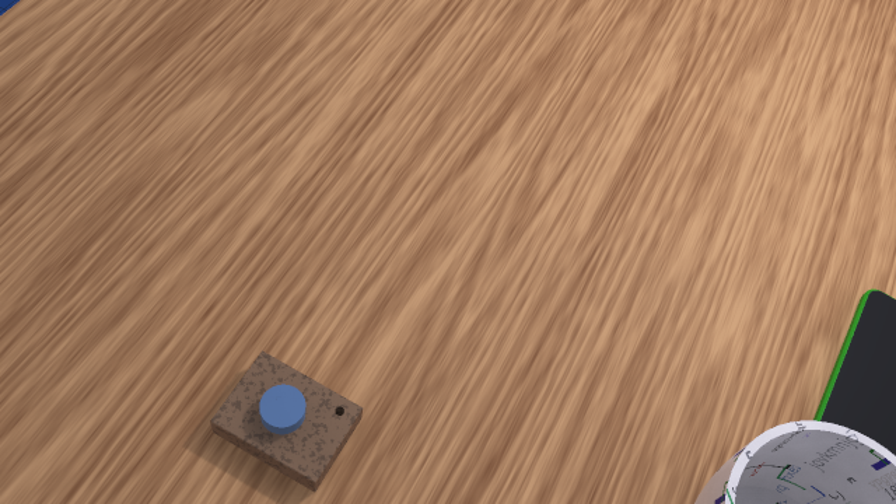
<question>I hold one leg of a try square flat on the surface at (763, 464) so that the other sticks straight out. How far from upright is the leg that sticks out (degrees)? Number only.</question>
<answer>82</answer>
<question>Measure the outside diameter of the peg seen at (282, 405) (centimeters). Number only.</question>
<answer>2.5</answer>
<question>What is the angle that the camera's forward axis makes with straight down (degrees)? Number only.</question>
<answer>33</answer>
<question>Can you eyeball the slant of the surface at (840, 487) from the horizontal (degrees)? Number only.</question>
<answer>83</answer>
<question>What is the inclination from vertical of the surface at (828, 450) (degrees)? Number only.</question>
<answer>2</answer>
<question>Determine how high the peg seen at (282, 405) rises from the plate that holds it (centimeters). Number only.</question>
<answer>1.1</answer>
